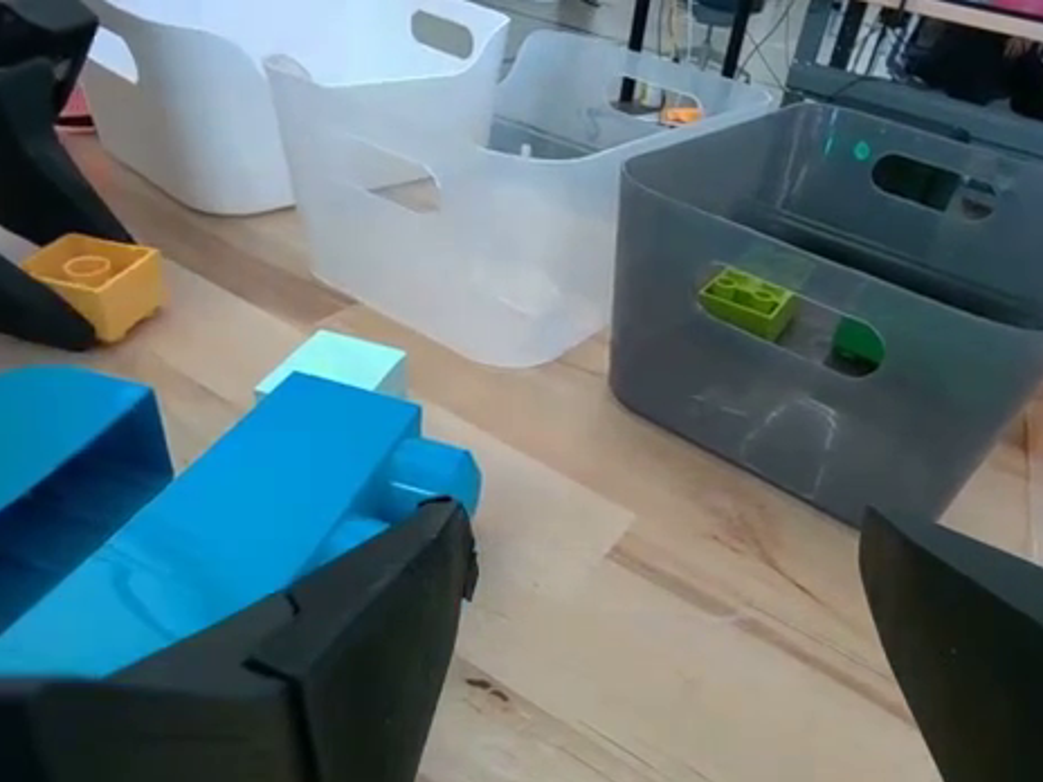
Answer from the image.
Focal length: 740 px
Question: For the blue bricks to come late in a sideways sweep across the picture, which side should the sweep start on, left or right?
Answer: right

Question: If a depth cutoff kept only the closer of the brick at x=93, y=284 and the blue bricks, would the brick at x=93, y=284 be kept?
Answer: no

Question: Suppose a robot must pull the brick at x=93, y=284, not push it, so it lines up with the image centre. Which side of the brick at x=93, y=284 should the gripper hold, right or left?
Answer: right

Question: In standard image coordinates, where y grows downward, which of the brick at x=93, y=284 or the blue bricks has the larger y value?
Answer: the blue bricks

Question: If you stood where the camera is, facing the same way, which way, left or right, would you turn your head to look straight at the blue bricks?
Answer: left

